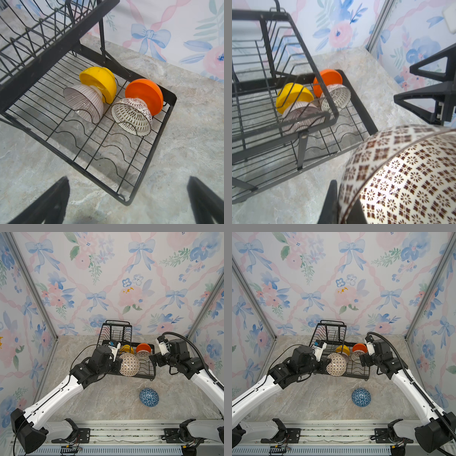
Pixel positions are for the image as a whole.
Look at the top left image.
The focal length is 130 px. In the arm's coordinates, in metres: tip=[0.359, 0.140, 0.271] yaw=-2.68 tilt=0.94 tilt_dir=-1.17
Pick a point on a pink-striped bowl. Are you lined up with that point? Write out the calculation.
Pink-striped bowl: pixel (83, 103)
Where the gripper would land if it went straight down: (119, 180)
Error right in the image ≈ -0.111 m
Error up in the image ≈ 0.194 m
Image right, in the arm's axes = (cos(yaw), sin(yaw)) = (cos(-2.68), sin(-2.68)) = (-0.895, -0.445)
Image up, in the arm's axes = (-sin(yaw), cos(yaw)) = (0.445, -0.895)
Move = error right × image right + error up × image up = -0.111 × (-0.895, -0.445) + 0.194 × (0.445, -0.895) = (0.186, -0.124) m
Goal = tip + move = (0.359, 0.140) + (0.186, -0.124) = (0.545, 0.016) m
Length of the move = √(0.186² + (-0.124)²) = 0.224 m
Lined up (within 0.02 m)? 0.224 ≥ 0.02, so no
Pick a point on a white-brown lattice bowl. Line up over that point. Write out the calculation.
White-brown lattice bowl: pixel (131, 116)
Where the gripper would land if it went straight down: (119, 180)
Error right in the image ≈ 0.030 m
Error up in the image ≈ 0.158 m
Image right, in the arm's axes = (cos(yaw), sin(yaw)) = (cos(-2.68), sin(-2.68)) = (-0.895, -0.445)
Image up, in the arm's axes = (-sin(yaw), cos(yaw)) = (0.445, -0.895)
Move = error right × image right + error up × image up = 0.030 × (-0.895, -0.445) + 0.158 × (0.445, -0.895) = (0.043, -0.155) m
Goal = tip + move = (0.359, 0.140) + (0.043, -0.155) = (0.402, -0.015) m
Length of the move = √(0.043² + (-0.155)²) = 0.161 m
Lined up to begin with (within 0.02 m)? 0.161 ≥ 0.02, so no
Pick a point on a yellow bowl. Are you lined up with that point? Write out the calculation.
Yellow bowl: pixel (99, 81)
Where the gripper would land if it went straight down: (119, 180)
Error right in the image ≈ -0.055 m
Error up in the image ≈ 0.203 m
Image right, in the arm's axes = (cos(yaw), sin(yaw)) = (cos(-2.68), sin(-2.68)) = (-0.895, -0.445)
Image up, in the arm's axes = (-sin(yaw), cos(yaw)) = (0.445, -0.895)
Move = error right × image right + error up × image up = -0.055 × (-0.895, -0.445) + 0.203 × (0.445, -0.895) = (0.140, -0.157) m
Goal = tip + move = (0.359, 0.140) + (0.140, -0.157) = (0.499, -0.017) m
Length of the move = √(0.140² + (-0.157)²) = 0.210 m
Lined up (within 0.02 m)? 0.210 ≥ 0.02, so no
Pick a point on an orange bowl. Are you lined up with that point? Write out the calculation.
Orange bowl: pixel (145, 93)
Where the gripper would land if it went straight down: (119, 180)
Error right in the image ≈ 0.062 m
Error up in the image ≈ 0.197 m
Image right, in the arm's axes = (cos(yaw), sin(yaw)) = (cos(-2.68), sin(-2.68)) = (-0.895, -0.445)
Image up, in the arm's axes = (-sin(yaw), cos(yaw)) = (0.445, -0.895)
Move = error right × image right + error up × image up = 0.062 × (-0.895, -0.445) + 0.197 × (0.445, -0.895) = (0.032, -0.204) m
Goal = tip + move = (0.359, 0.140) + (0.032, -0.204) = (0.391, -0.064) m
Length of the move = √(0.032² + (-0.204)²) = 0.206 m
Lined up (within 0.02 m)? 0.206 ≥ 0.02, so no
